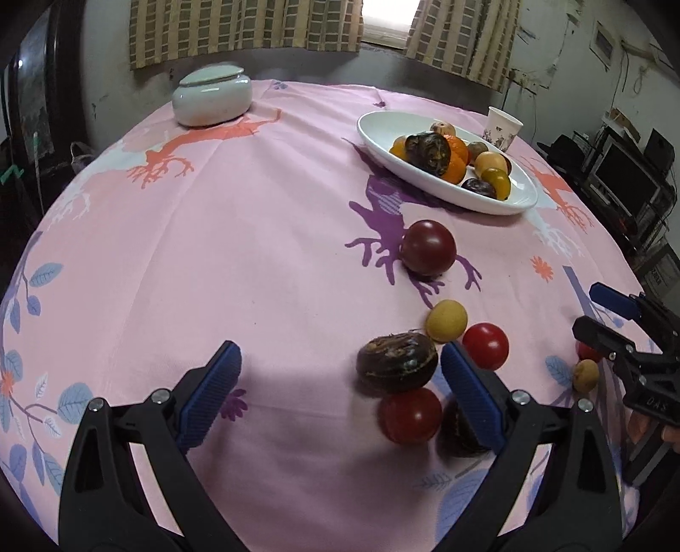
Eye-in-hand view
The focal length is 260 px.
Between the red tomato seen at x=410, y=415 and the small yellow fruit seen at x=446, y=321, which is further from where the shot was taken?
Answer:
the small yellow fruit
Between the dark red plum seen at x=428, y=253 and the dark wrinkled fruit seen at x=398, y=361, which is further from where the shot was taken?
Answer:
the dark red plum
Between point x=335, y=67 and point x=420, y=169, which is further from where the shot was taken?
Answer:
point x=335, y=67
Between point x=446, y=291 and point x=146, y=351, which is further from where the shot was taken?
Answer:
point x=446, y=291
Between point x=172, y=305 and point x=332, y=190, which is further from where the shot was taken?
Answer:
point x=332, y=190
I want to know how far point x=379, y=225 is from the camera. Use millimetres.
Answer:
~213 millimeters
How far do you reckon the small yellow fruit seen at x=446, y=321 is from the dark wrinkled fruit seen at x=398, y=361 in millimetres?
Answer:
~53 millimeters
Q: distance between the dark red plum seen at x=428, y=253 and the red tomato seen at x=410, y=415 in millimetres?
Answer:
~103 millimeters
